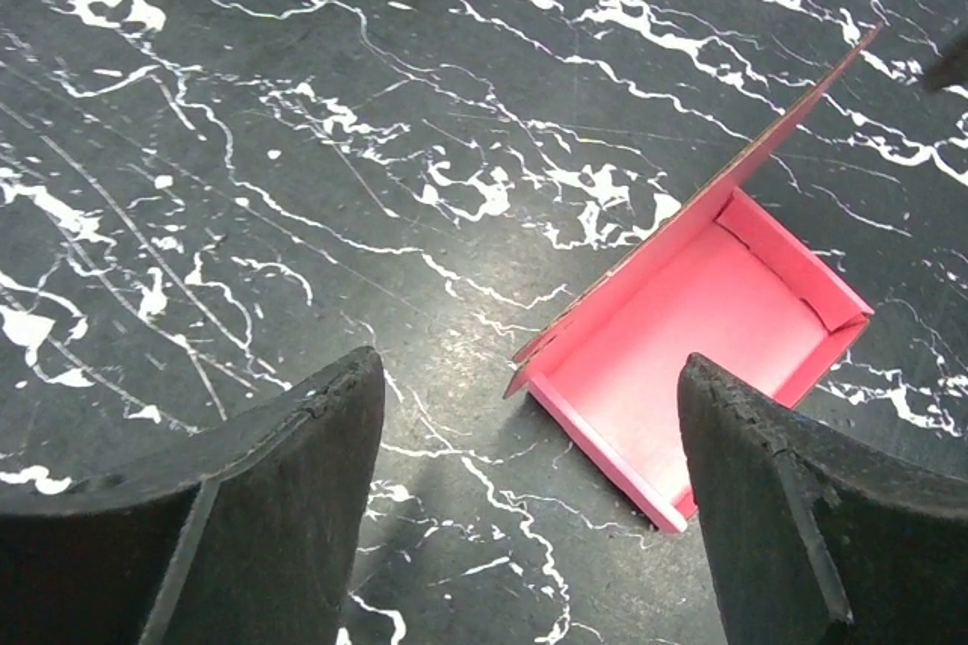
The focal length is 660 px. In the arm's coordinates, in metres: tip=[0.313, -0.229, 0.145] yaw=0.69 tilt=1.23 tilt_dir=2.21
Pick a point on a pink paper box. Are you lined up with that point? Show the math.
Pink paper box: at (722, 290)
Going straight down, the gripper lands at: (495, 437)
Gap right in the image ≈ 0.103 m
Gap up in the image ≈ 0.067 m
Image right, in the arm's axes = (cos(yaw), sin(yaw)) = (cos(0.69), sin(0.69)) = (0.771, 0.637)
Image up, in the arm's axes = (-sin(yaw), cos(yaw)) = (-0.637, 0.771)
Move = gap right * image right + gap up * image up = 0.103 * (0.771, 0.637) + 0.067 * (-0.637, 0.771) = (0.037, 0.117) m
New position = tip + move = (0.313, -0.229) + (0.037, 0.117) = (0.350, -0.112) m
Distance to move = sqrt(0.037^2 + 0.117^2) = 0.123 m
Lined up (within 0.02 m)? 0.123 >= 0.02, so no
